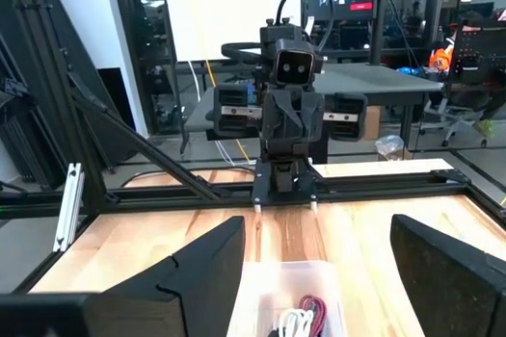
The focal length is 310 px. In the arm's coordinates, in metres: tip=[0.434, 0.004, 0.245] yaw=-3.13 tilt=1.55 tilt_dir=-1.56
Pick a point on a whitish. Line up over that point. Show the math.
Whitish: pixel (288, 327)
Going straight down, the gripper lands: below the image
Error right in the image ≈ -0.017 m
Error up in the image ≈ 0.127 m
Image right, in the arm's axes = (cos(yaw), sin(yaw)) = (cos(-3.13), sin(-3.13)) = (-1.000, -0.012)
Image up, in the arm's axes = (-sin(yaw), cos(yaw)) = (0.012, -1.000)
Move = error right × image right + error up × image up = -0.017 × (-1.000, -0.012) + 0.127 × (0.012, -1.000) = (0.019, -0.127) m
New position = tip + move = (0.434, 0.004) + (0.019, -0.127) = (0.453, -0.123) m
Length of the move = √(0.019² + (-0.127)²) = 0.128 m
Lined up to begin with (within 0.02 m)? 0.128 ≥ 0.02, so no
